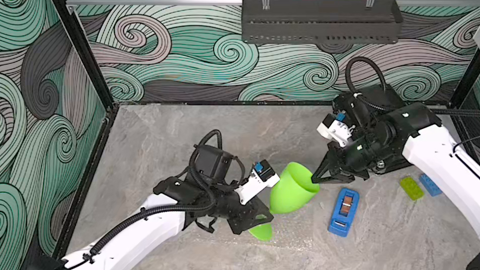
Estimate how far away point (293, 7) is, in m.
0.969
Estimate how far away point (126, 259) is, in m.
0.482
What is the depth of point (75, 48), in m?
1.075
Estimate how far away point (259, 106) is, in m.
1.252
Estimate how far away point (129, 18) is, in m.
1.047
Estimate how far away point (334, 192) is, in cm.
99.8
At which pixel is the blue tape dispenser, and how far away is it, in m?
(344, 209), 0.939 m
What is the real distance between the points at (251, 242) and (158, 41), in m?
0.652
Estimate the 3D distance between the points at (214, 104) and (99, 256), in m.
0.832
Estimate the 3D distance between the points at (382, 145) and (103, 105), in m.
0.998
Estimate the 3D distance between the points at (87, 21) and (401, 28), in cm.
86.3
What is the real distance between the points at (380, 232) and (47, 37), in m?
0.999
